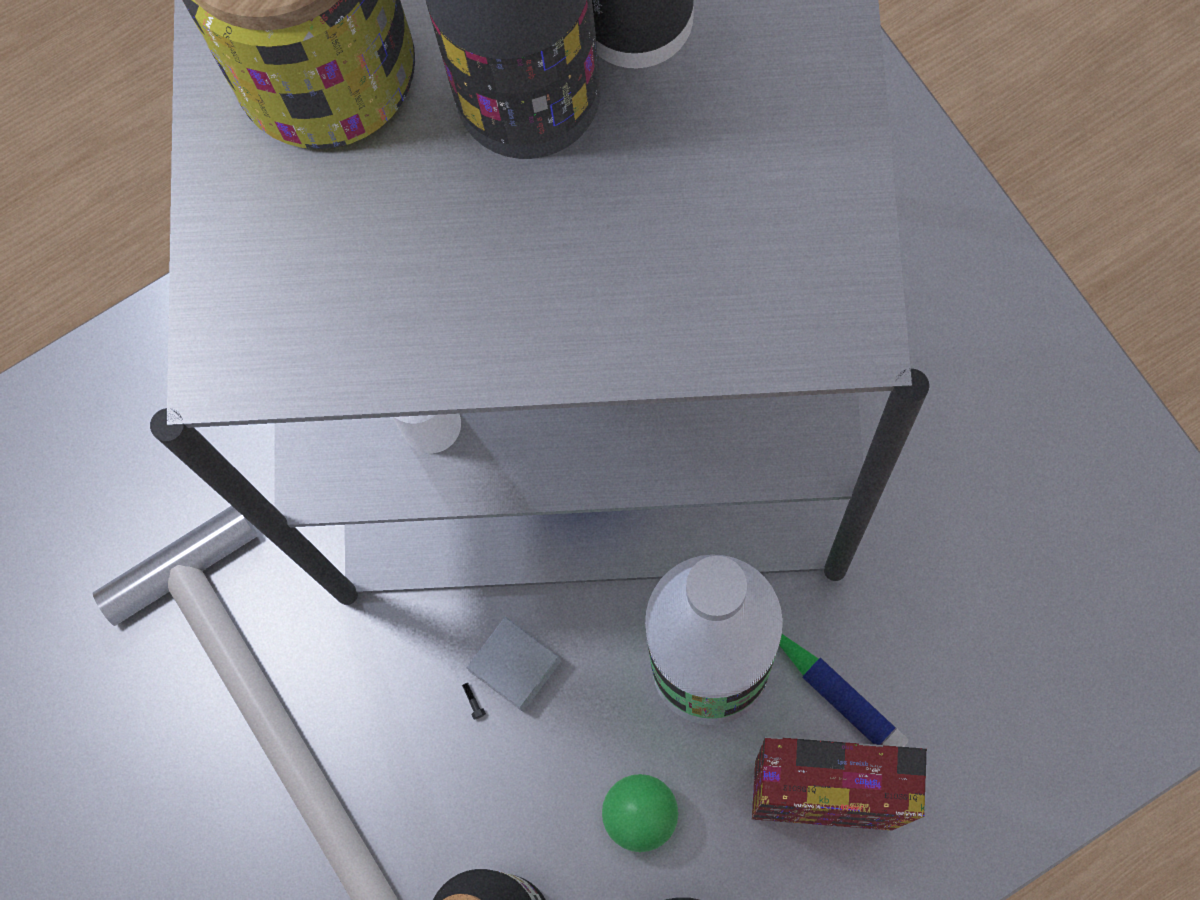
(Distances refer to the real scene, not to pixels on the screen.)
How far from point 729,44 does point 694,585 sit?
0.262 m

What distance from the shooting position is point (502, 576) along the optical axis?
1.211 m

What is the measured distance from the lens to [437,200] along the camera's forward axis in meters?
0.820

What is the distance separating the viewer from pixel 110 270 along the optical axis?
7.218 ft

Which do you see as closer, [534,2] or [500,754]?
[534,2]

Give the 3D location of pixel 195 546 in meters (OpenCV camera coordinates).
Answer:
(-0.266, 0.063, 1.206)

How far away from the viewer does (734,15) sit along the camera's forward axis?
2.742 ft

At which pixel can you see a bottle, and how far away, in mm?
[712, 637], 964 mm

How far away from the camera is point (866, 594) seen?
3.949ft

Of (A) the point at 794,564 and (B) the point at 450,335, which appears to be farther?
(A) the point at 794,564

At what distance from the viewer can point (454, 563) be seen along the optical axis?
1.215 metres

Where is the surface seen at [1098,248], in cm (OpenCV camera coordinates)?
(58.3, -23.6, 214.7)

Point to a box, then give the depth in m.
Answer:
(839, 783), 1.010 m

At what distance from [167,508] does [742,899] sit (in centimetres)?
46.1

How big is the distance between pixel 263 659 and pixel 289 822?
0.108 metres

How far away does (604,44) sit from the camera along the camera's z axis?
0.817 metres

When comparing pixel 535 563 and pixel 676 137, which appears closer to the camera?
pixel 676 137

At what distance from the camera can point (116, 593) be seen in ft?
3.939

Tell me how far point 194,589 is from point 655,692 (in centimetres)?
30.9
